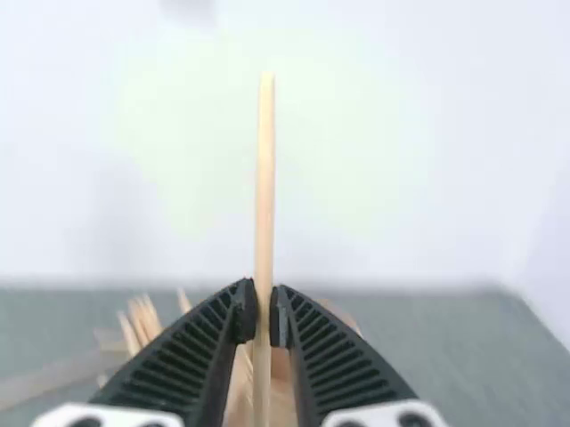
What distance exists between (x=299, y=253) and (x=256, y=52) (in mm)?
282

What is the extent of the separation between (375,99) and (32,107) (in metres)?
0.391

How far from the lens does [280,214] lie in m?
0.554

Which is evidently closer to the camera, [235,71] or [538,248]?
[235,71]

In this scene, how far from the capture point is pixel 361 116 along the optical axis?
50.5cm

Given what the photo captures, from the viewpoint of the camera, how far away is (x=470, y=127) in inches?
21.21

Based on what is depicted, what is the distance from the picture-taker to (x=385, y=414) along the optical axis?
0.073 metres

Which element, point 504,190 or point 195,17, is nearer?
point 195,17

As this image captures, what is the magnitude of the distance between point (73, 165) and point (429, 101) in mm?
442

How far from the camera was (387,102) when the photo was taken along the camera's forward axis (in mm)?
503

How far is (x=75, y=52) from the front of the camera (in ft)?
1.378

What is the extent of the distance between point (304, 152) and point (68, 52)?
28.1cm

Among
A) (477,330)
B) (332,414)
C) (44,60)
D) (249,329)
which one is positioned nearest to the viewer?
(332,414)

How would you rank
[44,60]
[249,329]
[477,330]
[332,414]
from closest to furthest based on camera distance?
[332,414]
[249,329]
[44,60]
[477,330]

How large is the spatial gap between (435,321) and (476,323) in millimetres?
60

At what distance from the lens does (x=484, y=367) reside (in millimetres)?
493

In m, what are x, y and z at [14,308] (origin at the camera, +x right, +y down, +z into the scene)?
(-0.338, 0.115, 0.488)

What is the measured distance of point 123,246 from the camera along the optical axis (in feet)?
1.766

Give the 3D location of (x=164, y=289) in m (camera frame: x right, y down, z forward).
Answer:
(-0.174, 0.102, 0.544)

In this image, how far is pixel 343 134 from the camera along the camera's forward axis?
513mm

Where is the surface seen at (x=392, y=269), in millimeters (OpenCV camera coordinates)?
(156, 87, 632)

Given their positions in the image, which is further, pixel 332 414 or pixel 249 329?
pixel 249 329

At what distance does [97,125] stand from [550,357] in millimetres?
627
